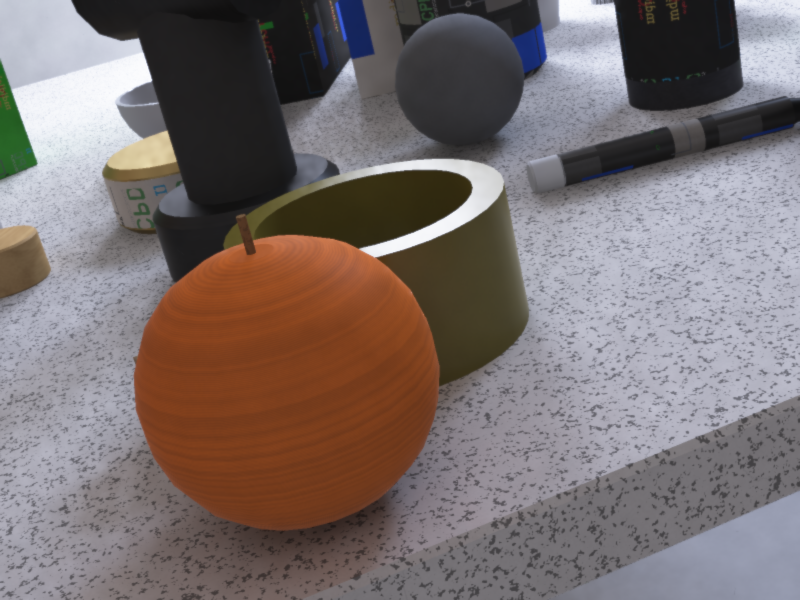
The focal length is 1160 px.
> Please compare the marker at (663, 144) and the surface at (201, 519) and say which is nearer to the camera.
The surface at (201, 519)
> Which object, the surface at (617, 376) or the ball at (459, 79), has more distance to the camera?
The ball at (459, 79)
> I want to know how far the surface at (219, 484) is from the camera. Give it in centimetres.
28.2 cm
> What's the depth of the surface at (165, 255) in this frame? Give it in centimetres.
50.1 cm
> Can you tell how far the surface at (316, 338) is from the camera? Give it in centimetres.
27.4 cm
> The surface at (439, 349) or the surface at (190, 142), farther from camera?
The surface at (190, 142)
> distance the surface at (219, 484) and the surface at (201, 519)
Give it in centimetres.
5.1 cm
